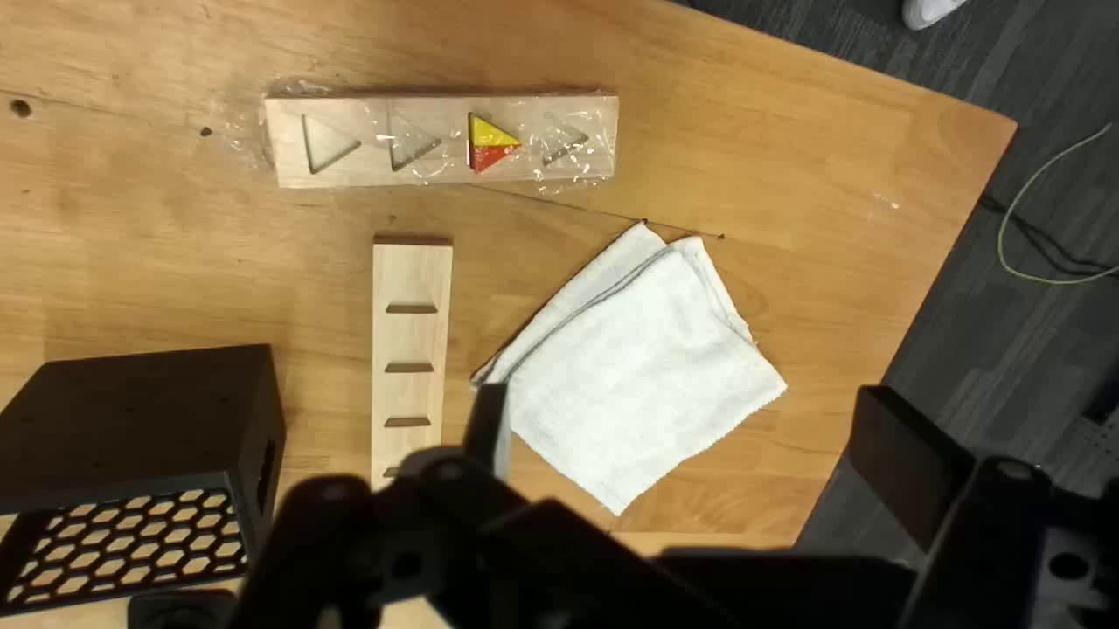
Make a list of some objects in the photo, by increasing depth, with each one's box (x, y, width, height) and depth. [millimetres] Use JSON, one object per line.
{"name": "black hexagonal mesh box", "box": [0, 345, 285, 271], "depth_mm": 317}
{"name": "wooden block with slots", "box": [264, 93, 354, 95], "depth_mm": 383}
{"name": "yellow triangle piece", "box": [469, 114, 51, 33], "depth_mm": 391}
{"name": "red triangle piece", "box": [469, 144, 51, 29], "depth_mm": 402}
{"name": "wooden block with slots", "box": [371, 240, 82, 249], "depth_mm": 440}
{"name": "white cloth", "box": [474, 223, 312, 292], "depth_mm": 536}
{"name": "black cable", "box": [978, 193, 136, 84], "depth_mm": 1842}

